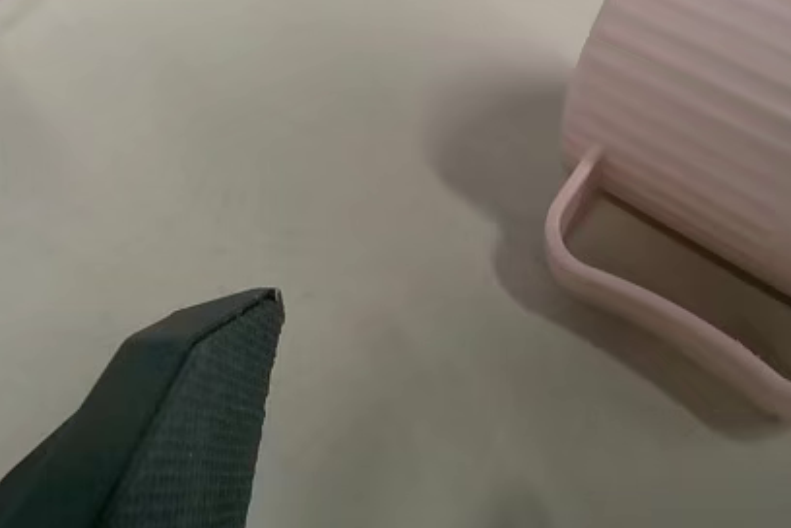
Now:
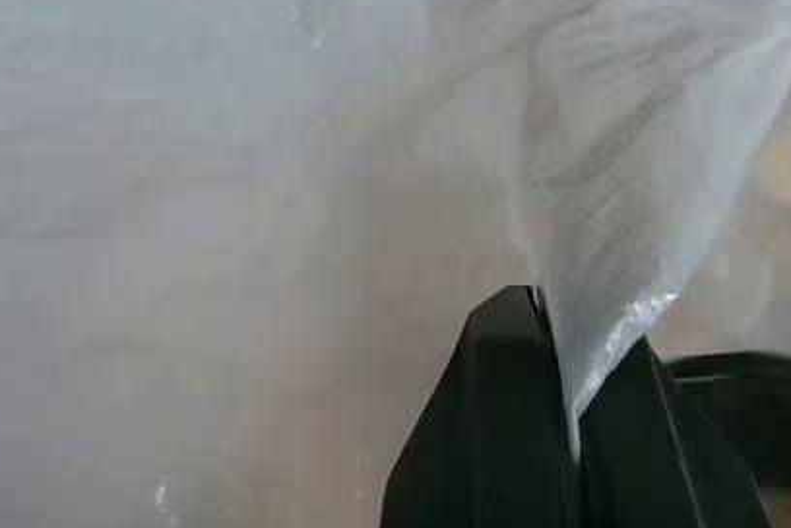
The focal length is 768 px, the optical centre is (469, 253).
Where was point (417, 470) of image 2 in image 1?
on the gripper
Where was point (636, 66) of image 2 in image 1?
out of view
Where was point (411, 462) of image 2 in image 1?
on the gripper
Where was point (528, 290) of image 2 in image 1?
on the gripper
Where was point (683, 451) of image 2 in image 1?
on the gripper
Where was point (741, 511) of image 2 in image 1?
on the gripper
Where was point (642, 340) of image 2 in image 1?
on the gripper
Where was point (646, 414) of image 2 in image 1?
on the gripper
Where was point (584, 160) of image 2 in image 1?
out of view
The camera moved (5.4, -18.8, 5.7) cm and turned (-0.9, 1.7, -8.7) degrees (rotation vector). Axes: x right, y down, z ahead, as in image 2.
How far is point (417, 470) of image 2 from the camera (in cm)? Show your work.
Match in image 1: it moves with the camera, so can't triangulate
Depth by eye: about 6.4 cm
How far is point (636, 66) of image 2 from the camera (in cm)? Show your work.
Match in image 1: out of view, so can't triangulate
Depth by eye: about 10.7 cm
